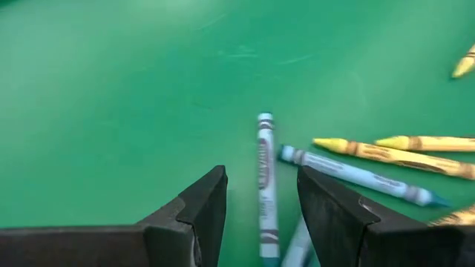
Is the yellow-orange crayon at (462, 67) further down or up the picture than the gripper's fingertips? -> up
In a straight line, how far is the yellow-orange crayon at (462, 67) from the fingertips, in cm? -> approx. 17.6 centimeters
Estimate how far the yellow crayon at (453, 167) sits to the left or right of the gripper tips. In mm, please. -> 110 millimeters to the right
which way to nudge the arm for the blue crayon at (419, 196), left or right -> right
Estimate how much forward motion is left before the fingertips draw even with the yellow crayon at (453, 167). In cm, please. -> approx. 2.3 centimeters
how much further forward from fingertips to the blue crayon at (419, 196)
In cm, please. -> approx. 1.1 centimeters
